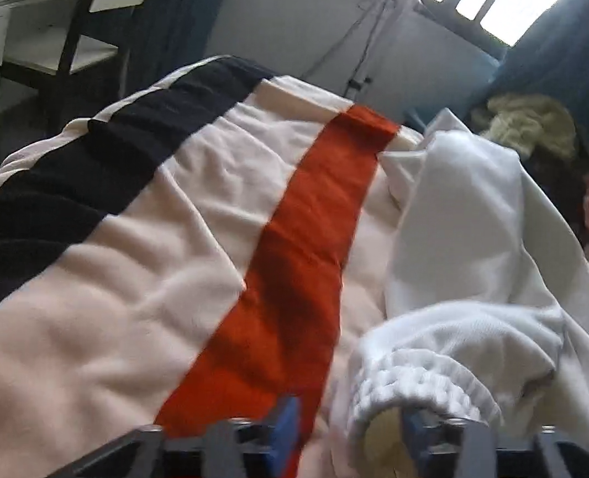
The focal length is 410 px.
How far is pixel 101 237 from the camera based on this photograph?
295 millimetres

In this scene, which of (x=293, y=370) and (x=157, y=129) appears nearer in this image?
(x=293, y=370)

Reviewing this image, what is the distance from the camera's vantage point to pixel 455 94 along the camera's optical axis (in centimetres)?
159.7

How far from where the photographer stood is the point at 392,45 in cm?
155.7

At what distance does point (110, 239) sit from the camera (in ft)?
0.974

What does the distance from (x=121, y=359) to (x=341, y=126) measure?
464mm

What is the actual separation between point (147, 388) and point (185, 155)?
0.795 ft

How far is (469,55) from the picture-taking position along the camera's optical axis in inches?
59.67

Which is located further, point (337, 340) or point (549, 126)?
point (549, 126)

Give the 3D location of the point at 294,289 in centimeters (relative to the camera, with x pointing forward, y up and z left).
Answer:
(34.2, -4.2, 0.0)

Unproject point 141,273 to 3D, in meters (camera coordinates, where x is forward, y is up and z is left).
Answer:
(0.292, -0.022, 0.114)

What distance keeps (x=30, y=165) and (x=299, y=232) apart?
0.868 feet

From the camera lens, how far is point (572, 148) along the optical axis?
1.308 meters

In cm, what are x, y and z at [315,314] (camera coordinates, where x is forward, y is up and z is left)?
(33.1, -6.1, -1.7)

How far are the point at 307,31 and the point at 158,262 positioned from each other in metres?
1.578

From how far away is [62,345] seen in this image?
0.730 feet

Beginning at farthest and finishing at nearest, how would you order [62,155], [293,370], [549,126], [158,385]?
[549,126], [62,155], [293,370], [158,385]

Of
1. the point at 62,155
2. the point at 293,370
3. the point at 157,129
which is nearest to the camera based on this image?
the point at 293,370

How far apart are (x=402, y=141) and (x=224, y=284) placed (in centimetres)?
43.2

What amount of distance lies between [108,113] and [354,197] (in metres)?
0.302

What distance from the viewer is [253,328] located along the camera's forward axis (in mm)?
297

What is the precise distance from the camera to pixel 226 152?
17.08 inches

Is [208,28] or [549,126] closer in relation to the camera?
[549,126]
